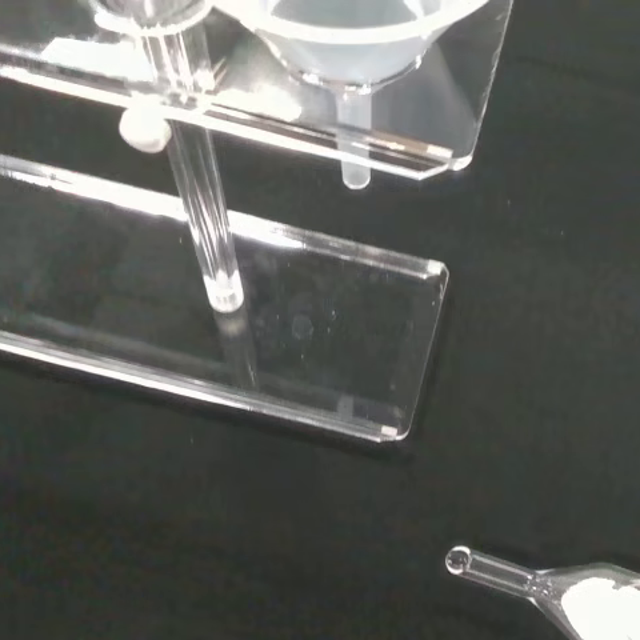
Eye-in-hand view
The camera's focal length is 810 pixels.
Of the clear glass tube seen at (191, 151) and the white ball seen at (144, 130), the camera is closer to the white ball.
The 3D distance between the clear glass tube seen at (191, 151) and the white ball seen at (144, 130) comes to 0.044 m.
